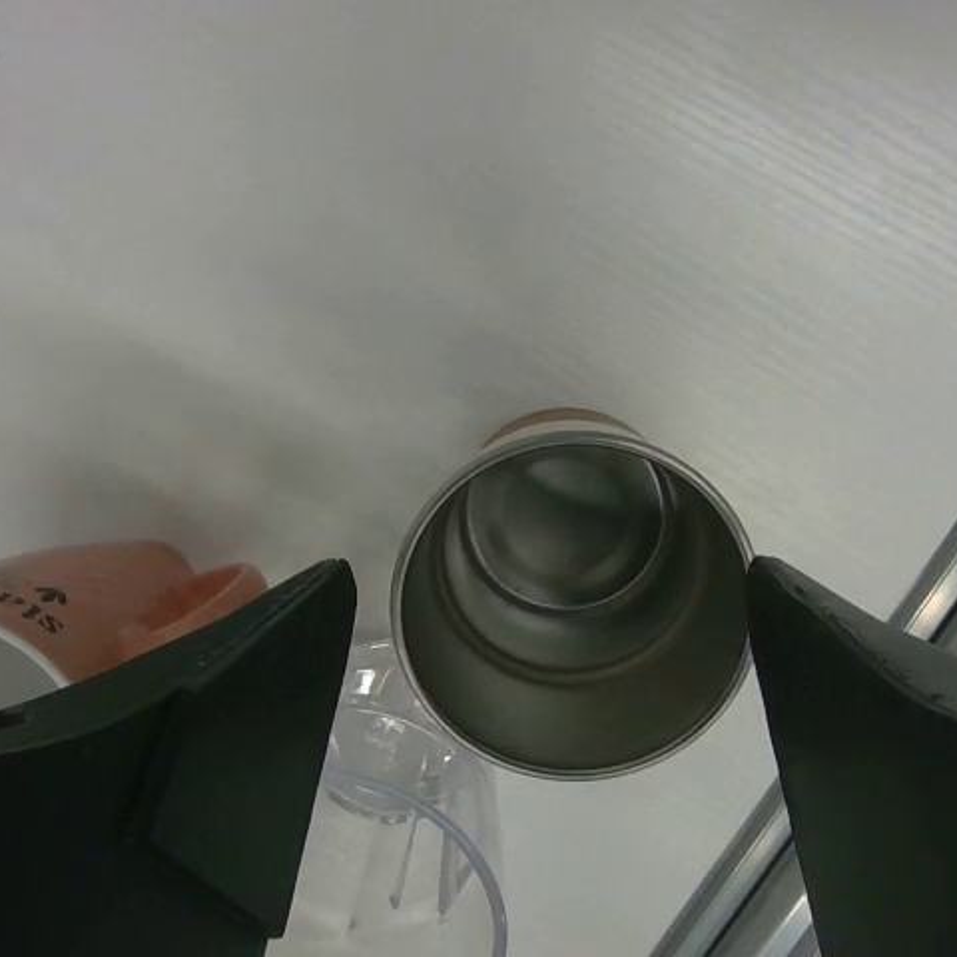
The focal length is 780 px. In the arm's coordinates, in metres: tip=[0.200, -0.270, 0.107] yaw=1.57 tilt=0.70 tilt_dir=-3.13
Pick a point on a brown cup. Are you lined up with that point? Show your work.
Brown cup: pixel (2, 633)
Where the gripper would land if lowered straight down: (554, 492)
Error right in the image ~ -0.113 m
Error up in the image ~ -0.013 m
Image right, in the arm's axes = (cos(yaw), sin(yaw)) = (cos(1.57), sin(1.57)) = (0.001, 1.000)
Image up, in the arm's axes = (-sin(yaw), cos(yaw)) = (-1.000, 0.001)
Move = error right * image right + error up * image up = -0.113 * (0.001, 1.000) + (-0.013) * (-1.000, 0.001) = (0.013, -0.113) m
New position = tip + move = (0.200, -0.270) + (0.013, -0.113) = (0.213, -0.383) m
Distance to move = sqrt(0.013**2 + (-0.113)**2) = 0.114 m
Lined up (within 0.02 m)? 0.114 >= 0.02, so no
